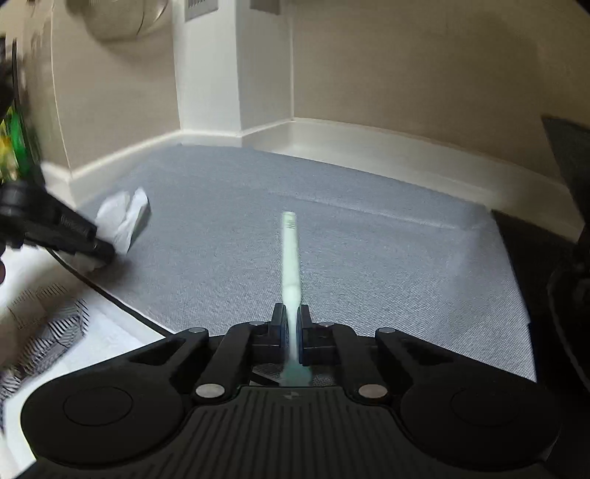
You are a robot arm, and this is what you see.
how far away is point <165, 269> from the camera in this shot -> 20.5 centimetres.
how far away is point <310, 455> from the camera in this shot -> 3.8 centimetres.
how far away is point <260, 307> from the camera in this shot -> 17.4 centimetres.
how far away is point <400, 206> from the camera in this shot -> 27.6 centimetres.
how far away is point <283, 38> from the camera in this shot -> 38.3 centimetres.
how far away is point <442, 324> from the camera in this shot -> 15.1 centimetres.
